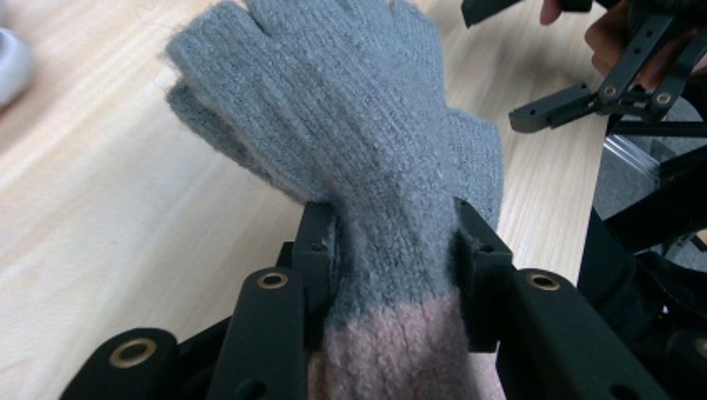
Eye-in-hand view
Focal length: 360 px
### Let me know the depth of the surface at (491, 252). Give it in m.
Roughly 0.074 metres.

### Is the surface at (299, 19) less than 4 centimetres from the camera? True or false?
false

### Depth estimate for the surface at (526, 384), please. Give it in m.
Estimated at 0.064 metres.

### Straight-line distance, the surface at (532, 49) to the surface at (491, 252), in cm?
Roughly 29.1 centimetres in a straight line.

